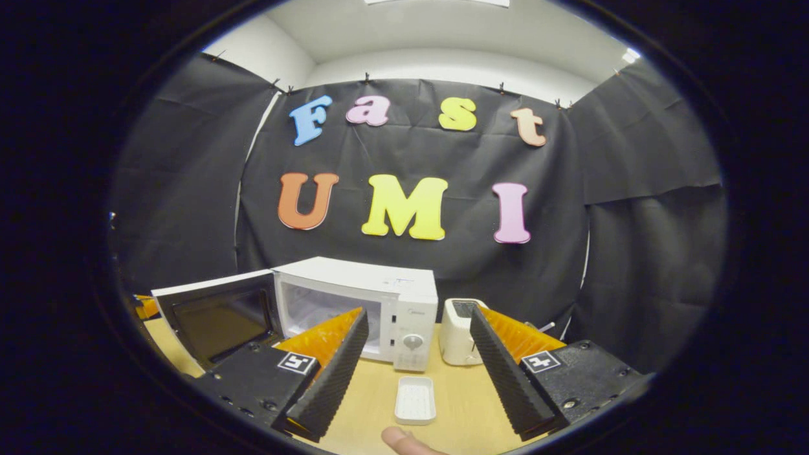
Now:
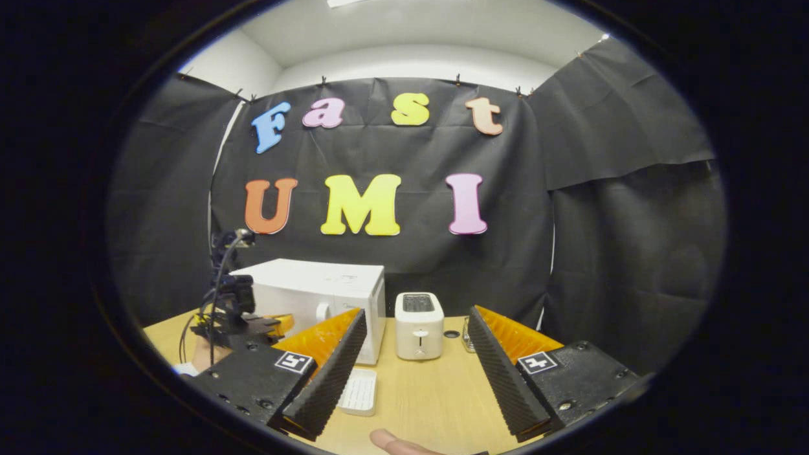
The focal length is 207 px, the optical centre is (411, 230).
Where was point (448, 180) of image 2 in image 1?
[494, 188]
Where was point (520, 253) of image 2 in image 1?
[556, 264]
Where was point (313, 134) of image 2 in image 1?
[357, 131]
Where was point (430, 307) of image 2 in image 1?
hidden
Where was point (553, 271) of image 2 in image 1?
[584, 282]
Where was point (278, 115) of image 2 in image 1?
[319, 108]
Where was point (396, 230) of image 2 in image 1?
[441, 235]
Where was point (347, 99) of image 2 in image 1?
[392, 98]
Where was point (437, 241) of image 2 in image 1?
[481, 248]
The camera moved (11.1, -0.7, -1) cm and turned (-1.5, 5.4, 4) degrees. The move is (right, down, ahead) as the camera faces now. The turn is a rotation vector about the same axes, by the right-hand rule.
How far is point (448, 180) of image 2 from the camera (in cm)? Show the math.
In image 1: (494, 188)
Lens distortion: too large to triangulate
Estimated depth ≈ 89.5 cm
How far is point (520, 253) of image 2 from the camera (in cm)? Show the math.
In image 1: (556, 264)
Lens distortion: too large to triangulate
Estimated depth ≈ 87.5 cm
